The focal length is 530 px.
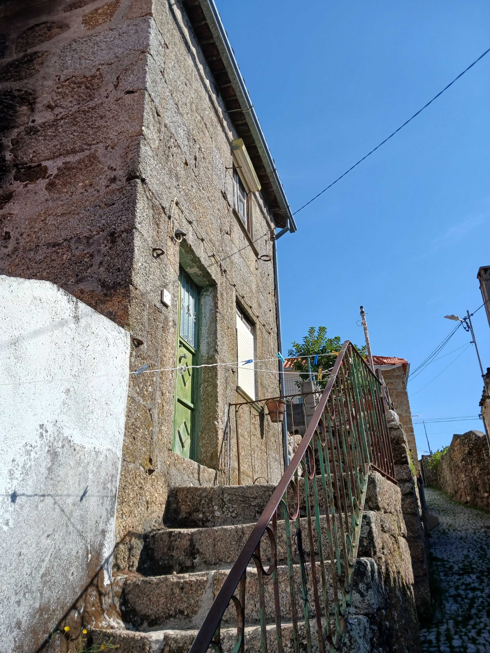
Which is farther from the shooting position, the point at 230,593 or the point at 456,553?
the point at 456,553

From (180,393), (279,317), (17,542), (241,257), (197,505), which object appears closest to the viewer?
(17,542)

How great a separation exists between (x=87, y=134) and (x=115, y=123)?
0.83ft

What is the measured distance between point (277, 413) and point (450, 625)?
104 inches

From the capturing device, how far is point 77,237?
12.7 feet

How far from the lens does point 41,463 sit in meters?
2.40

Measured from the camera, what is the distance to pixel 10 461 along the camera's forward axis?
2217 millimetres

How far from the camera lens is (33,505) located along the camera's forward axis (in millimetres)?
2314

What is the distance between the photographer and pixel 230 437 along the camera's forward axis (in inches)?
197

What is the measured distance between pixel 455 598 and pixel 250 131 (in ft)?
19.5

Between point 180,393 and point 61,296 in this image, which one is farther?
point 180,393

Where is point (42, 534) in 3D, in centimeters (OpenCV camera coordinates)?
(-90, 92, 234)

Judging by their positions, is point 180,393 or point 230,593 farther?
point 180,393

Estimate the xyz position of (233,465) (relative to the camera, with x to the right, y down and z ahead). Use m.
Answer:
(-0.11, 1.32, 5.03)

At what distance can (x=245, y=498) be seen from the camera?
3504mm

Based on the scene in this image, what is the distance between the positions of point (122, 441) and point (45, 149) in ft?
8.67

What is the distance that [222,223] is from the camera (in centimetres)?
582

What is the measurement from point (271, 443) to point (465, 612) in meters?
2.66

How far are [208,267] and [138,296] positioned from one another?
5.20 feet

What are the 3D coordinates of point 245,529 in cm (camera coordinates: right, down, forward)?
(0, 115, 299)

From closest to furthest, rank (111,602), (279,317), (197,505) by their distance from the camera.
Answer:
(111,602)
(197,505)
(279,317)

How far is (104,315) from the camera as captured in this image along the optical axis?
3.40m

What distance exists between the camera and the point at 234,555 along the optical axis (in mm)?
2941
